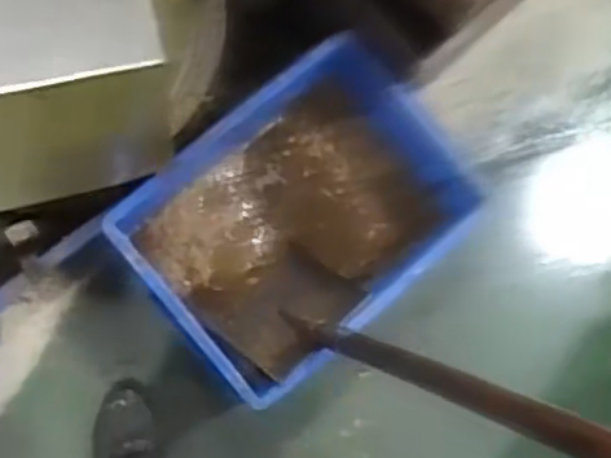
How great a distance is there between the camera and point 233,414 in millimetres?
1336

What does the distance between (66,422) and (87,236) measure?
0.972ft

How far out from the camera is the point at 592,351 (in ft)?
4.35

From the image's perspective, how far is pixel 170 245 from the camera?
125.0 cm

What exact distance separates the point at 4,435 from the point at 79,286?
26.2 cm

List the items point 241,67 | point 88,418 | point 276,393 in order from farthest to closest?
point 241,67
point 88,418
point 276,393

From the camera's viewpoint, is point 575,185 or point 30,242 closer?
point 30,242

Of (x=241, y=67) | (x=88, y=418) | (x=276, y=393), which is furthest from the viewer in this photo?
(x=241, y=67)

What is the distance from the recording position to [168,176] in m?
1.24

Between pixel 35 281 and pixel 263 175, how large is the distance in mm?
391

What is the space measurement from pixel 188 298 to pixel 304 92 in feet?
1.23

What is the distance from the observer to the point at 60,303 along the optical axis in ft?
4.13

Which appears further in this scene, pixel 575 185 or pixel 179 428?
pixel 575 185

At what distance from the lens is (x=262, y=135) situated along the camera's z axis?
1.31m

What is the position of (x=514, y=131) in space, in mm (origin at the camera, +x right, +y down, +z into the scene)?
(348, -162, 1352)

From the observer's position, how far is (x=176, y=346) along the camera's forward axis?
1.29m

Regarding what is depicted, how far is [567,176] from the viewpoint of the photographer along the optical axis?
4.794 feet

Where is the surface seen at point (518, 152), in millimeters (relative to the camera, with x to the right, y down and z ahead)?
(355, -128, 1357)

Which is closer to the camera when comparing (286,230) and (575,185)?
(286,230)

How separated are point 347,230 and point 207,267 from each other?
9.20 inches

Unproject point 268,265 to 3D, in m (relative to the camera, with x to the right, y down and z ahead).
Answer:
(-0.059, 0.059, 1.300)

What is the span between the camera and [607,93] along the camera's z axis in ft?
4.70

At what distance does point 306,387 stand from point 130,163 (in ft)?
1.50
